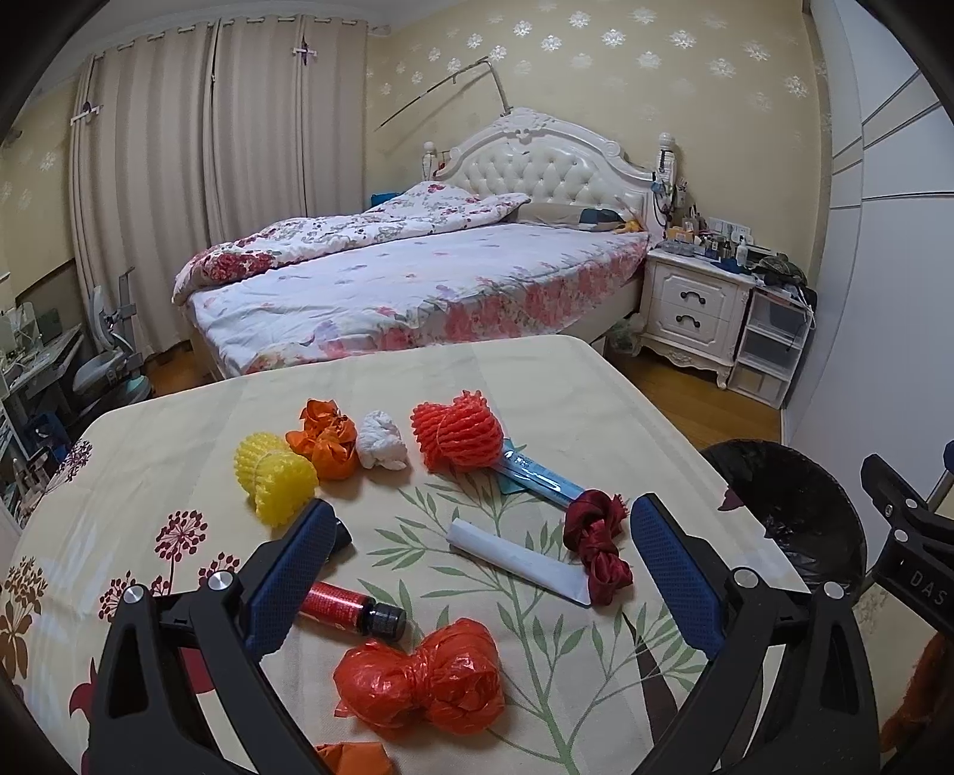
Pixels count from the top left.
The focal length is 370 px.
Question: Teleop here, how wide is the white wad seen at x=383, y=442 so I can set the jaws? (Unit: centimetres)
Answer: 3.6 centimetres

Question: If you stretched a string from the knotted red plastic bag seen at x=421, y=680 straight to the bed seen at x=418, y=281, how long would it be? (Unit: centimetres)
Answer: 75.9 centimetres

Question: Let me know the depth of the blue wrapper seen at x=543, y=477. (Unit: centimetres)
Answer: 24.8 centimetres

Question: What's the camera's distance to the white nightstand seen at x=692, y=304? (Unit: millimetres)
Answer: 1441 millimetres

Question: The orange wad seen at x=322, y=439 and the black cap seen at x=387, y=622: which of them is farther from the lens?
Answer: The orange wad

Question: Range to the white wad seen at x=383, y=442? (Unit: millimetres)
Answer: 254 millimetres

